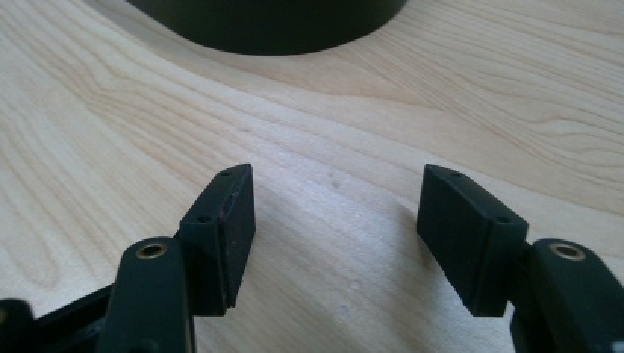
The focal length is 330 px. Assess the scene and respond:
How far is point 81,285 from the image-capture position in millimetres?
97

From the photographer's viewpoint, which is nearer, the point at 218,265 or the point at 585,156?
the point at 218,265

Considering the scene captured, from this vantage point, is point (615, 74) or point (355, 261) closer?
point (355, 261)

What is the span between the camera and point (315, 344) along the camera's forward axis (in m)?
0.090

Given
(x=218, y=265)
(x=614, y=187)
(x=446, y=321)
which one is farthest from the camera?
(x=614, y=187)

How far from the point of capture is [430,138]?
0.126m

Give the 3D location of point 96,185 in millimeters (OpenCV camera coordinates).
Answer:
(-76, 3, 114)

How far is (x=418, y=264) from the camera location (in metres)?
0.102

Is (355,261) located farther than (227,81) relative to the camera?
No

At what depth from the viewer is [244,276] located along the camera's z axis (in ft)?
0.326

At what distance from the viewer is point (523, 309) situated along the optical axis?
0.067m

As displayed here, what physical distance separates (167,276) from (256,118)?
0.083 meters

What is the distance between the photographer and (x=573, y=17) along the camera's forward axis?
0.536 ft

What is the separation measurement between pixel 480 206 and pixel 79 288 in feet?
0.371

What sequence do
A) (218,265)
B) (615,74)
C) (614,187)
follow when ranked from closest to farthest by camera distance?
(218,265), (614,187), (615,74)

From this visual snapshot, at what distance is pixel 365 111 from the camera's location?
13.2 centimetres

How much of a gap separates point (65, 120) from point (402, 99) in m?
0.135

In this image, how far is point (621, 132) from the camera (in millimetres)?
128

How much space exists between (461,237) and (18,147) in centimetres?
15.5

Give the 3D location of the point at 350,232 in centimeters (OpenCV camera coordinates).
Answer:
(1.3, 1.8, 10.7)

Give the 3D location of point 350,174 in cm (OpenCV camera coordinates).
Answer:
(1.4, -0.1, 11.7)

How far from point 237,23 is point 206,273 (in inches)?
4.17

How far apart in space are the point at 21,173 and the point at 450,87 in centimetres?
16.9
